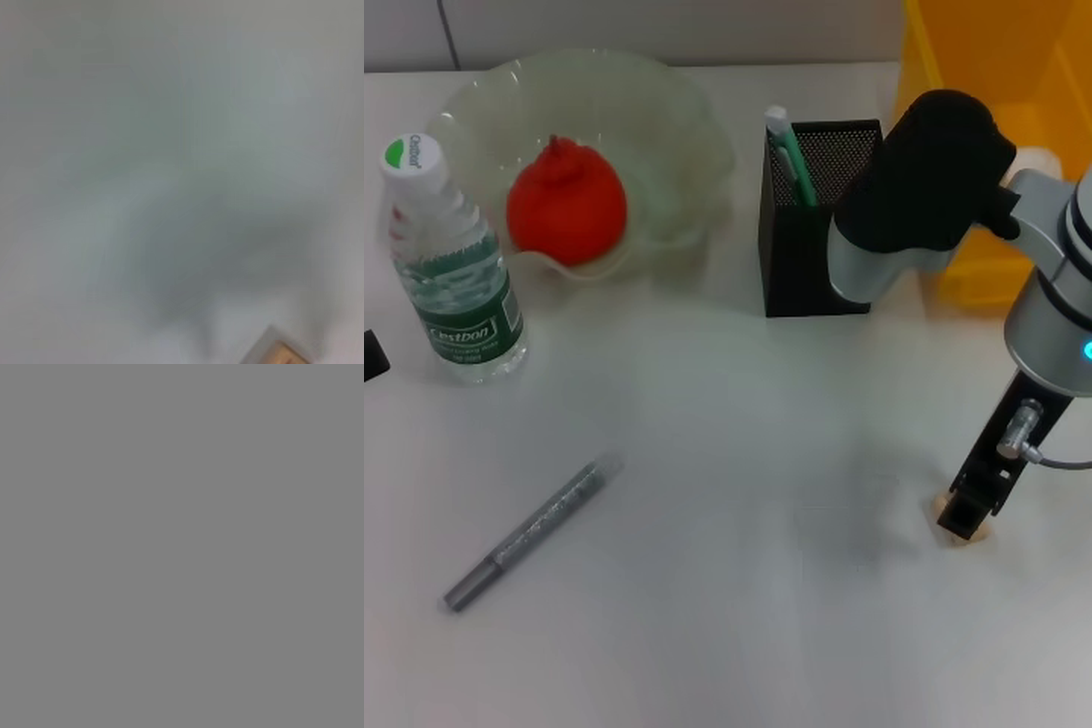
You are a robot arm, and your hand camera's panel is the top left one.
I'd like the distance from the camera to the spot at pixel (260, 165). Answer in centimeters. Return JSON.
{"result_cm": 21.6}
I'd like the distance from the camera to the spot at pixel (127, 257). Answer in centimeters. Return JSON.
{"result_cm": 21.5}
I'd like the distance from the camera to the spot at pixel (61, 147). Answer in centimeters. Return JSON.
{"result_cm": 22.0}
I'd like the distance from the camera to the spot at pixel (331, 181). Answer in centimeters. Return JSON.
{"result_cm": 21.4}
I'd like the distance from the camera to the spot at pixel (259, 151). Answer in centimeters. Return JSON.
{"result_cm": 21.7}
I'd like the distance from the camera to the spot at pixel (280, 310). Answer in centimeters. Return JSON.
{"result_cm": 21.1}
